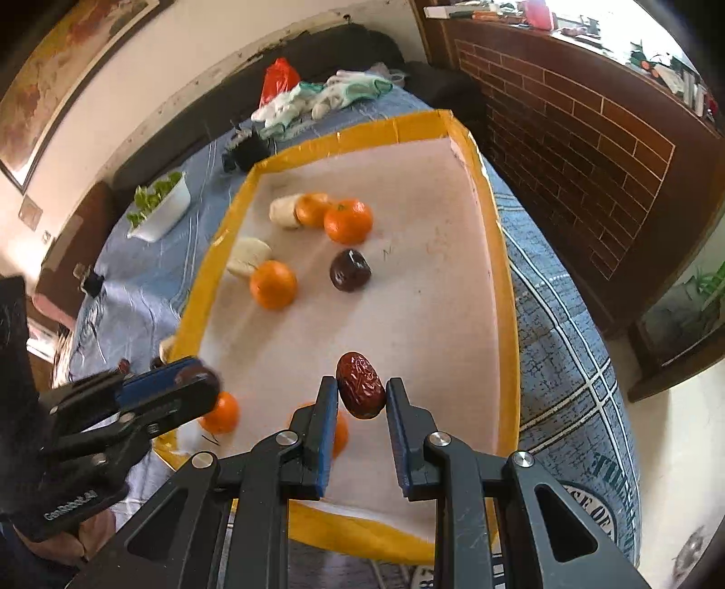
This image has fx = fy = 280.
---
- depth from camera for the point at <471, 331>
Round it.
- Estimated at 15 centimeters.
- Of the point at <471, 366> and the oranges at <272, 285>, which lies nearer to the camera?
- The closer one is the point at <471, 366>.
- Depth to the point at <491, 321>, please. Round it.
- Approximately 15 centimeters.
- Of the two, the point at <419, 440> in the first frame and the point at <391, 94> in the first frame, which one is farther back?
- I think the point at <391, 94> in the first frame.
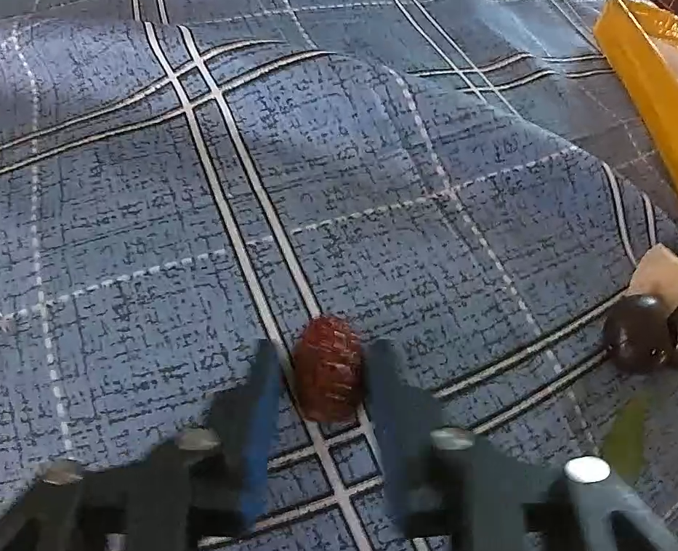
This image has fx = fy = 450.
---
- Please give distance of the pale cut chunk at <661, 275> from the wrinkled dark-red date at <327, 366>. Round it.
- It comes to 13 centimeters.
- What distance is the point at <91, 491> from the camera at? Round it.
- The depth is 6 centimeters.
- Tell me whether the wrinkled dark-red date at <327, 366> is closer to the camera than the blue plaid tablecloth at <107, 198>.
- yes
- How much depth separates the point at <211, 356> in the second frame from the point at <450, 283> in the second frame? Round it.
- About 2 centimeters.
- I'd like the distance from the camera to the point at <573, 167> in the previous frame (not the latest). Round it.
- The depth is 53 centimeters.
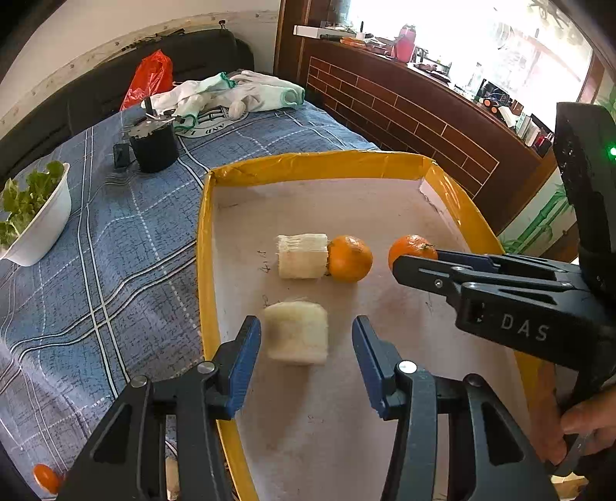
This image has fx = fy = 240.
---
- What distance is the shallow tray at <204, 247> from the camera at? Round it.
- 14 centimeters, roughly.
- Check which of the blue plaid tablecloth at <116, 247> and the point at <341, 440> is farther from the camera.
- The blue plaid tablecloth at <116, 247>, I'd say.
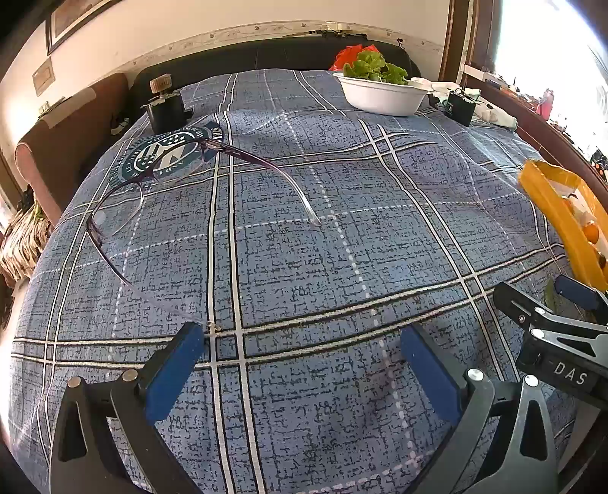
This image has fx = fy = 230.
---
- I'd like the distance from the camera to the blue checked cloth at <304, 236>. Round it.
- 15 centimeters.
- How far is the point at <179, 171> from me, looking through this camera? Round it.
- The point at <179, 171> sits about 20 centimeters away.
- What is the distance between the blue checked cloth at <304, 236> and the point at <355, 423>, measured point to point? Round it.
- Roughly 11 centimeters in a straight line.
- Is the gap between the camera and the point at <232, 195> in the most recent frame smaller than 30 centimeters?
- yes
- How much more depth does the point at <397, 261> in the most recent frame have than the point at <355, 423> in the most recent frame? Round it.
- Close to 5 centimeters.
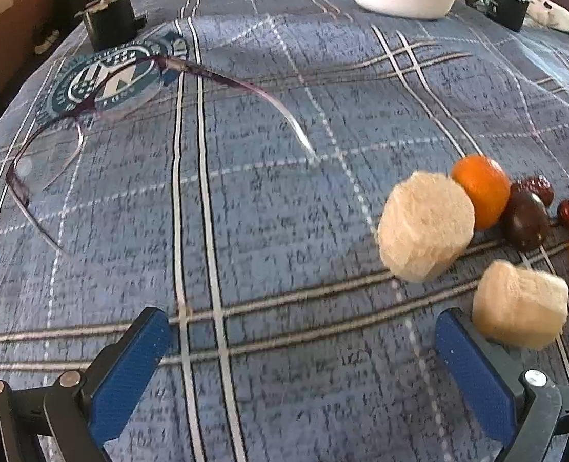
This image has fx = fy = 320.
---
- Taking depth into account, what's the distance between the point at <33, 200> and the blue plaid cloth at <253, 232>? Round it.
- Around 15 centimeters.
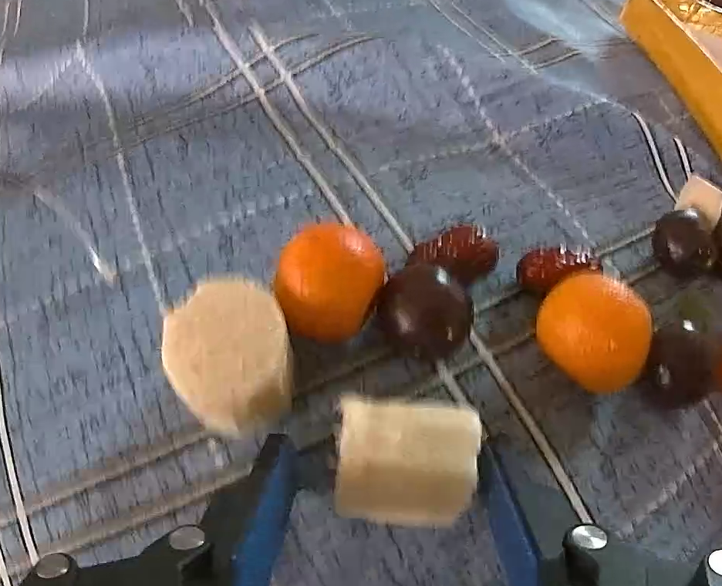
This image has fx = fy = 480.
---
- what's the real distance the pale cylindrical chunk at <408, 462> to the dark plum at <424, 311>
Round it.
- Estimated: 4 centimeters.
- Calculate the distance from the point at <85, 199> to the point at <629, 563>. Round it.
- The distance is about 21 centimeters.
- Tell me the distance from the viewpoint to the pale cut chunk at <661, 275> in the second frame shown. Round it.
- Estimated at 14 centimeters.
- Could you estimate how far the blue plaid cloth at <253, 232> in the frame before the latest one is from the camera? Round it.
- Looks like 14 centimeters.
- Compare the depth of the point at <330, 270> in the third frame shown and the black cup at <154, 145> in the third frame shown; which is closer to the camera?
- The nearer one is the point at <330, 270> in the third frame shown.
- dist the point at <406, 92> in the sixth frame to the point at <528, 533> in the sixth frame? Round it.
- ~18 centimeters
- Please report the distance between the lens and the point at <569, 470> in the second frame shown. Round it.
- Looks like 7 centimeters.
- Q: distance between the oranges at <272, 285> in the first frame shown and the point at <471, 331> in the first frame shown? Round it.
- 14 centimeters
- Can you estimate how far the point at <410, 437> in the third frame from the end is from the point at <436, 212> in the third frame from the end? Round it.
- I'd say 16 centimeters.
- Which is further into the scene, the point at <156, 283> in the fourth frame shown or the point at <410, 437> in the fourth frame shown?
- The point at <156, 283> in the fourth frame shown is further away.
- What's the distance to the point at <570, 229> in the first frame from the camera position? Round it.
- I'd say 69 centimeters.
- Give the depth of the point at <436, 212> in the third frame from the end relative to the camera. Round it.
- Close to 16 centimeters.
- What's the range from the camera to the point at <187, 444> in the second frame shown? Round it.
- Estimated at 8 centimeters.
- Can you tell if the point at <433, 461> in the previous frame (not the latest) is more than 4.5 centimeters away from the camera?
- yes
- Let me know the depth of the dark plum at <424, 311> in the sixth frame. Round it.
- It's about 13 centimeters away.
